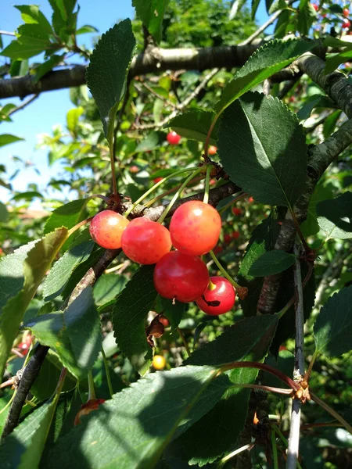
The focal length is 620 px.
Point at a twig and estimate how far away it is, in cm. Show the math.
Position in the image: (297, 366)
Opposite edges: (294, 467), (299, 245)
Span in pixels = sqrt((299 - 294)^2 + (467 - 245)^2) = 222 px
Physical span ≈ 7.7 cm
Distance = focal length * physical span / span in pixels = 620 * 7.7 / 222 = 21.5 cm
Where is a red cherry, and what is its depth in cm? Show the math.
Position in the image: (181, 277)
Opposite edges: (154, 271), (207, 282)
Span in pixels = sqrt((207 - 154)^2 + (282 - 271)^2) = 54 px
Physical span ≈ 1.9 cm
Distance = focal length * physical span / span in pixels = 620 * 1.9 / 54 = 21.8 cm
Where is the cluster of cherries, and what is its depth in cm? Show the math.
Position in the image: (177, 262)
Opposite edges: (101, 212), (234, 290)
Span in pixels = sqrt((234 - 101)^2 + (290 - 212)^2) = 154 px
Physical span ≈ 5.5 cm
Distance = focal length * physical span / span in pixels = 620 * 5.5 / 154 = 22.1 cm
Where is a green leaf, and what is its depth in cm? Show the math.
Position in the image: (234, 398)
Opposite edges: (193, 463), (256, 316)
Span in pixels = sqrt((256 - 193)^2 + (463 - 316)^2) = 160 px
Physical span ≈ 5.9 cm
Distance = focal length * physical span / span in pixels = 620 * 5.9 / 160 = 22.9 cm
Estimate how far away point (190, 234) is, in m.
0.212
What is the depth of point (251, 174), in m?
0.248
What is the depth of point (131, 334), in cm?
24.4
